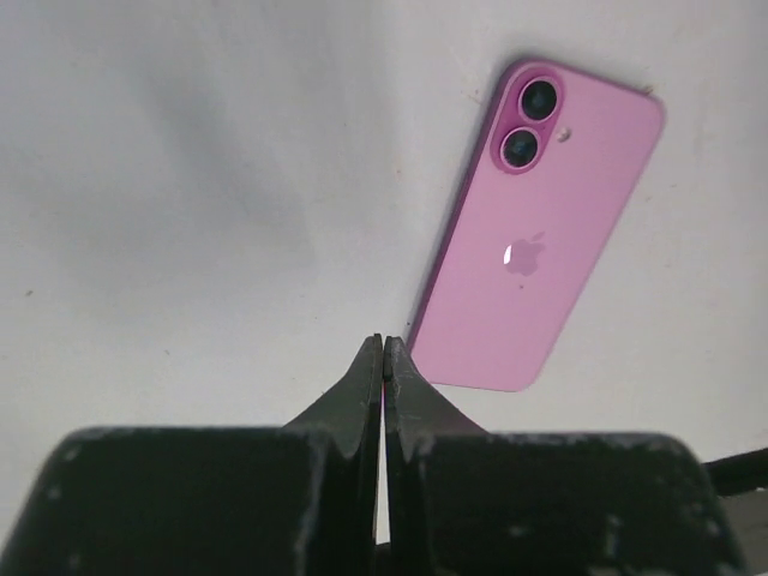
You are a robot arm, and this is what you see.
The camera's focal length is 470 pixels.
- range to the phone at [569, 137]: 7.1 in
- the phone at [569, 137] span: 5.7 in
